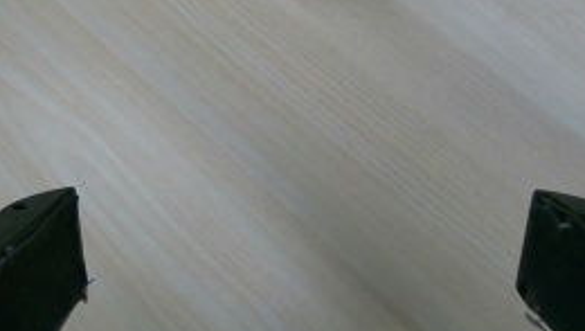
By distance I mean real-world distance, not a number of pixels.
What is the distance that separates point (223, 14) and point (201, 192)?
69 mm

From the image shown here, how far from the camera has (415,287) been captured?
6.66 inches

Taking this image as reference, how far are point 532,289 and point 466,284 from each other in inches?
3.05

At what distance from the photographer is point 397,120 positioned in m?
0.174

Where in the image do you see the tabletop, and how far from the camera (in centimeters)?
[300,280], 17.5 centimeters

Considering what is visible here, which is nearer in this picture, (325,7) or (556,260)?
(556,260)

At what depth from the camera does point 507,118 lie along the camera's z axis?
0.554ft

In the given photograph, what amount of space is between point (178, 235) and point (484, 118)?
0.383 feet

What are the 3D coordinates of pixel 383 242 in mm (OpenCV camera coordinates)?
(31, 27, 172)

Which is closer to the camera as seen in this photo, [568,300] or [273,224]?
[568,300]

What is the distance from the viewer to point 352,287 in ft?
0.565

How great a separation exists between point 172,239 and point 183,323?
3.2cm

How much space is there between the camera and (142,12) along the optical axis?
0.193 m

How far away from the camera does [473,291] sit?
0.166m

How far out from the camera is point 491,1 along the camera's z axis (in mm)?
173

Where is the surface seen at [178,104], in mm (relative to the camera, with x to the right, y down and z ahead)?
(-44, -23, 188)

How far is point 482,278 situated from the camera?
0.545 feet
